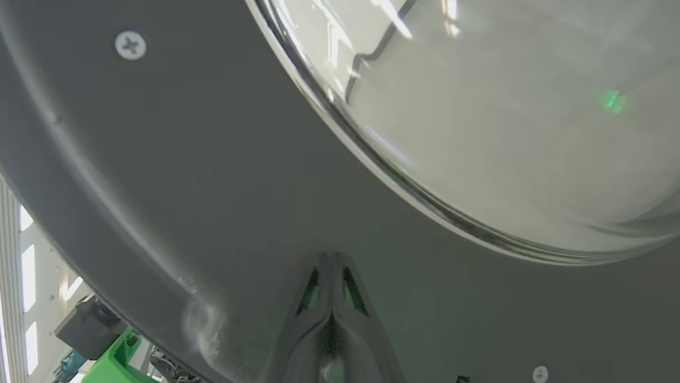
Q: Estimate the distance from the camera to pixel x=484, y=362. In inches, please.
A: 5.0
Q: How far away does pixel x=156, y=8 sit from the point where this was shot (inches)?
A: 3.8
Q: how far away is pixel x=447, y=243 from the camera in this shot
In inches, please.
A: 4.8
Q: Which is nearest the camera out of pixel x=243, y=200 and pixel x=474, y=277?
A: pixel x=243, y=200
Q: Give the depth of pixel x=382, y=188 relative to the camera. In inches, please.
A: 4.4
Q: How far back from the lens is pixel x=90, y=196 (inches)?
A: 3.5
Q: Measure how far pixel x=474, y=277 and pixel x=484, y=362 are from each other. In inches, please.
A: 1.3
